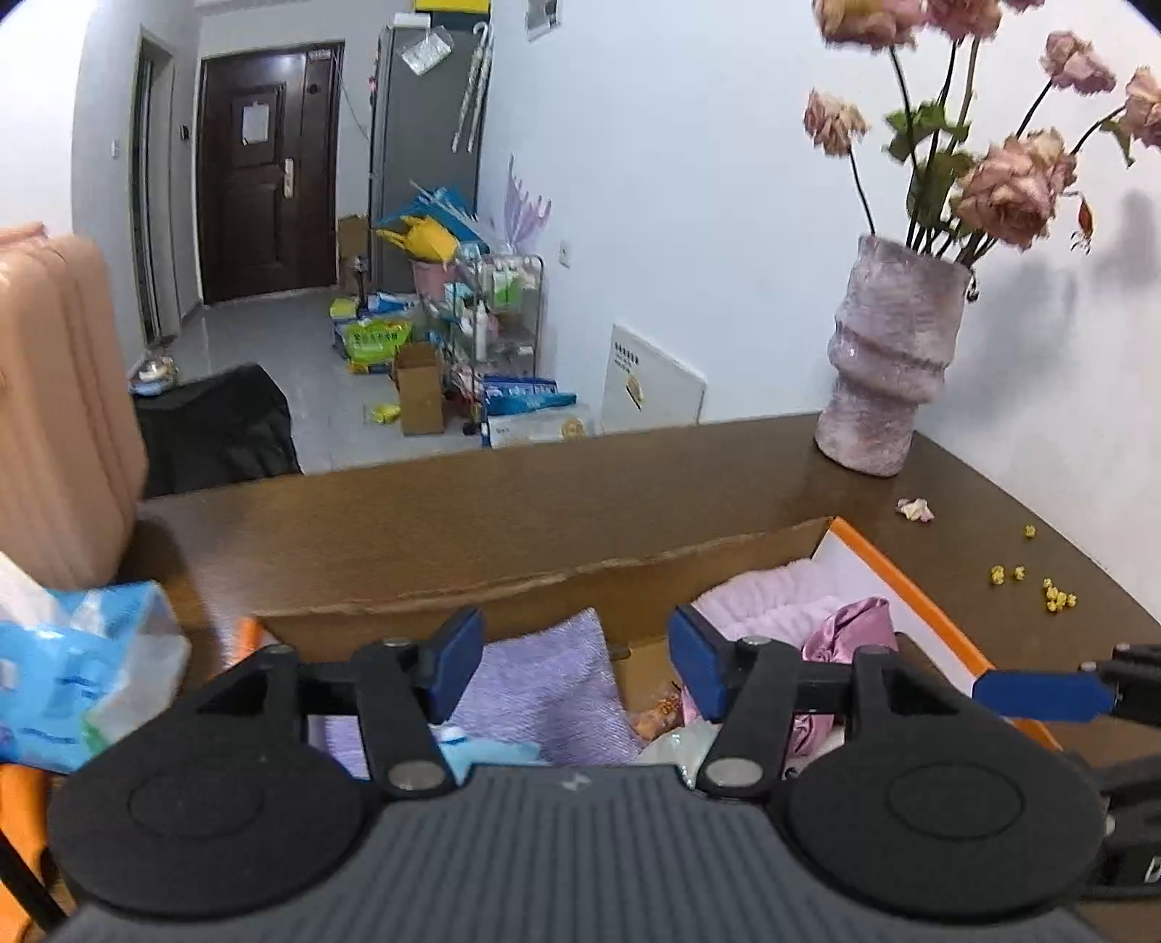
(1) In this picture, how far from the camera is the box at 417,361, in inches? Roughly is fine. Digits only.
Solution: 78
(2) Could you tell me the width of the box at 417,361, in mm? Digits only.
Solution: 166
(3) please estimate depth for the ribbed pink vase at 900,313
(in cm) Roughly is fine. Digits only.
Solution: 43
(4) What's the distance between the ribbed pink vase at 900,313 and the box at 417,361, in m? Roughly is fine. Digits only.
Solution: 1.83
